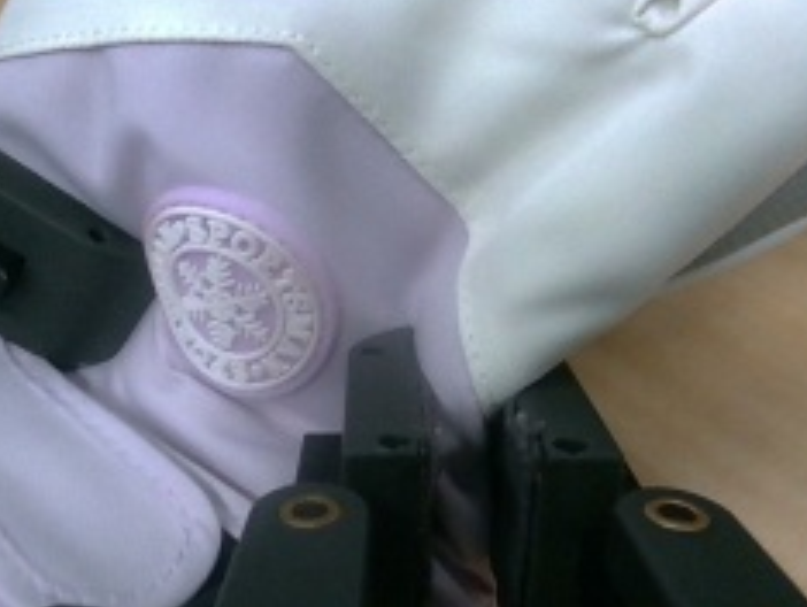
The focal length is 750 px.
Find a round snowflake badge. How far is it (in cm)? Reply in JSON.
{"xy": [236, 287], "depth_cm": 9.8}
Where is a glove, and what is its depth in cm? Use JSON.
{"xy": [432, 143], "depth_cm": 8.6}
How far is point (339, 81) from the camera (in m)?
0.08
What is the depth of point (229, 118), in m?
0.09
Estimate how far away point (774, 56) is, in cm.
7.2
